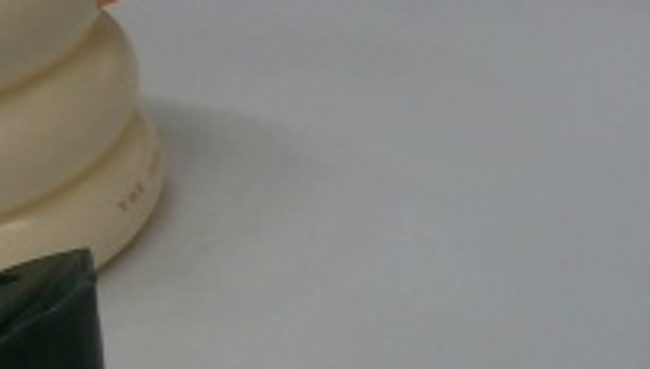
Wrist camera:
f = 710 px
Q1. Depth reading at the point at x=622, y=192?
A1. It's 0.229 m away.

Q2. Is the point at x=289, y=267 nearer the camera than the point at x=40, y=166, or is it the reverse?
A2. That's the point at x=40, y=166.

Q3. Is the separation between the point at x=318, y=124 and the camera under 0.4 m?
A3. Yes

